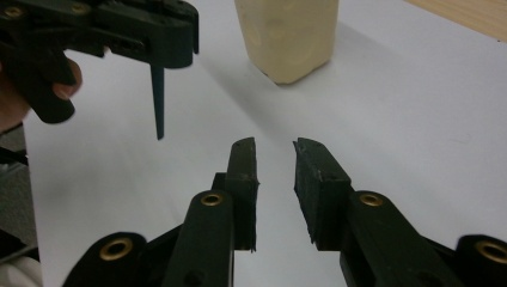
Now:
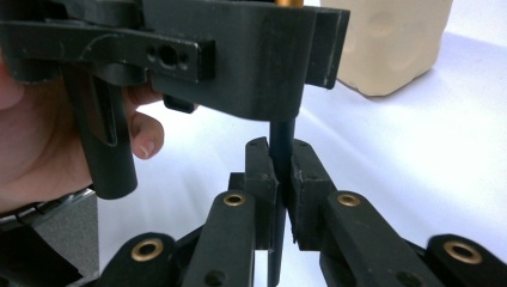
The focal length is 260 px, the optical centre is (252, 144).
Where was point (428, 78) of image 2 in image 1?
[326, 68]
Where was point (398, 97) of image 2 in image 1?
[302, 84]
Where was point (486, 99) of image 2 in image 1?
[360, 91]
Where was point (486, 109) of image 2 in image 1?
[358, 99]
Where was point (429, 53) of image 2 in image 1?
[324, 49]
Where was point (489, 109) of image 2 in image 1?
[361, 99]
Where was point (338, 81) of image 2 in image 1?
[257, 67]
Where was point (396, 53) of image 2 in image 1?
[292, 51]
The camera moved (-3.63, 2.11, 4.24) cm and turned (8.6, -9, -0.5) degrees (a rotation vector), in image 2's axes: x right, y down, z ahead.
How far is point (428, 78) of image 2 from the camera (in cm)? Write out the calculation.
In image 1: (326, 68)
Lens distortion: small
Corrected for the turn = (326, 68) rotated by (-8.6, 9, 0.5) degrees = (370, 107)
Disparity in x = 370 − 428 = -58 px
Pixels from centre = 370 − 252 = 118 px
Depth = (focal length × move right − pixels from centre × move ahead) / disparity = (260 × (-3.63) − 118 × 4.24) / (-58) = (-943.8 − 500.32) / (-58) = -1444.12 / (-58) = 24.9 cm
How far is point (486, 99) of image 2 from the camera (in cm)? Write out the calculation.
In image 1: (360, 91)
Lens distortion: small
Corrected for the turn = (360, 91) rotated by (-8.6, 9, 0.5) degrees = (409, 129)
Disparity in x = 409 − 486 = -77 px
Pixels from centre = 409 − 252 = 157 px
Depth = (focal length × move right − pixels from centre × move ahead) / disparity = (260 × (-3.63) − 157 × 4.24) / (-77) = (-943.8 − 665.68) / (-77) = -1609.48 / (-77) = 20.9 cm
